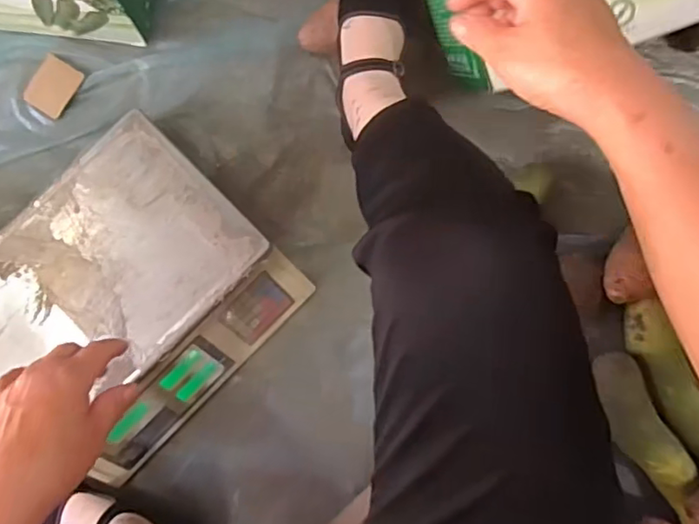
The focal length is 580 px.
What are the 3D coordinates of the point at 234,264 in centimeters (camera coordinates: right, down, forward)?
(-12.9, 0.1, 63.2)

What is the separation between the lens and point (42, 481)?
32.4 cm

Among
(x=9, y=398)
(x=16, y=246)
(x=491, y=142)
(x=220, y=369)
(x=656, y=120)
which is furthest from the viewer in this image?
(x=491, y=142)

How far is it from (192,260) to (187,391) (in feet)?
0.569

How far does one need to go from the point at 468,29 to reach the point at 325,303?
1.404 ft

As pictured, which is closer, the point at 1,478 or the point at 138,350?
the point at 1,478

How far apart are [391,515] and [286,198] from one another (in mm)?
411

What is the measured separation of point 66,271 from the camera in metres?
0.622

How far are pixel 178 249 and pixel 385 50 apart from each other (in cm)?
32.6

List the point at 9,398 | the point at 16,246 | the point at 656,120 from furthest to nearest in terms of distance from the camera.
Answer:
1. the point at 16,246
2. the point at 9,398
3. the point at 656,120

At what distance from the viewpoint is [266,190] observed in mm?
746

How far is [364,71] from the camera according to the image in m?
0.653

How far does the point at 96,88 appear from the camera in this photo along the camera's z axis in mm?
721

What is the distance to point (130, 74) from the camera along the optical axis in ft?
2.366

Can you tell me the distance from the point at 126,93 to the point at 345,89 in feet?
0.986

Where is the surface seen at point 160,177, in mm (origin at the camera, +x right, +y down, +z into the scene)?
(-216, -95, 627)

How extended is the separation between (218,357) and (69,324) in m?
0.177

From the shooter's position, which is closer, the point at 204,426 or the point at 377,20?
the point at 377,20

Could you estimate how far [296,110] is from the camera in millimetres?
741

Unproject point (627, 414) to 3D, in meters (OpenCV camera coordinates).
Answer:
(0.317, 0.172, 0.769)

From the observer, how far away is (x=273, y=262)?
0.669 metres

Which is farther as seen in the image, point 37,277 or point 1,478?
point 37,277

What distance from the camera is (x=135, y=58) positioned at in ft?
2.362
